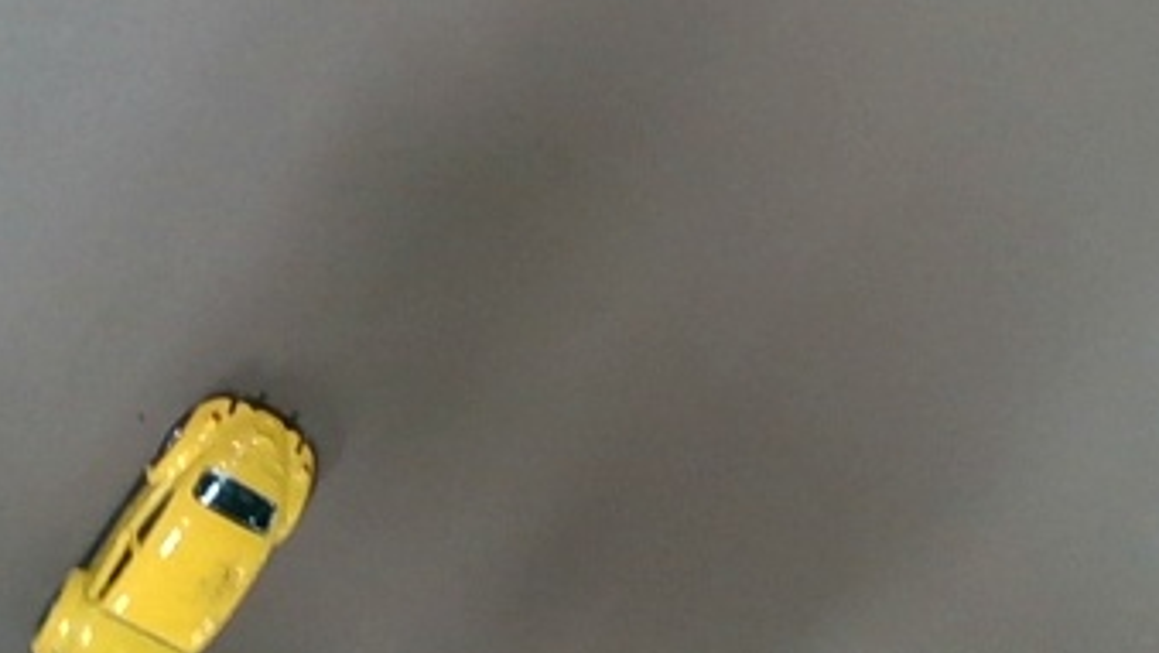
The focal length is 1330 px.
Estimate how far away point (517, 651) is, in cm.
46.1
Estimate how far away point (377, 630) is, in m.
0.45
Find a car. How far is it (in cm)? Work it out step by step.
Pixel: (179, 555)
Opposite edges: (117, 511), (245, 601)
Apparent span = sqrt((245 - 117)**2 + (601 - 511)**2) = 156 px
Real span ~ 4.8 cm
Depth = focal length * real span / apparent span = 1330 * 4.8 / 156 = 40.9 cm
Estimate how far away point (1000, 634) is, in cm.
50.1
